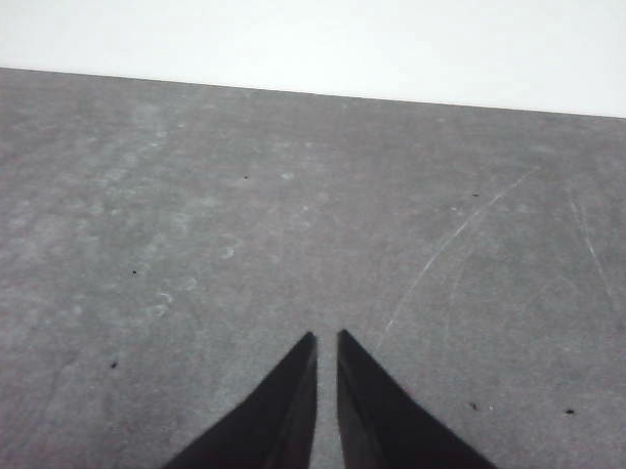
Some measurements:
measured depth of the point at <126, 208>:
40 cm
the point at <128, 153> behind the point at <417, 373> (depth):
23 cm
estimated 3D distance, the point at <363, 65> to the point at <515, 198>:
34 cm
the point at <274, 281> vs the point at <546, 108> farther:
the point at <546, 108>
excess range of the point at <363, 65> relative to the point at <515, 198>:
23 cm
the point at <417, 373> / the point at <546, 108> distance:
61 cm
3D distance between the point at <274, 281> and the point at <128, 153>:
26 cm
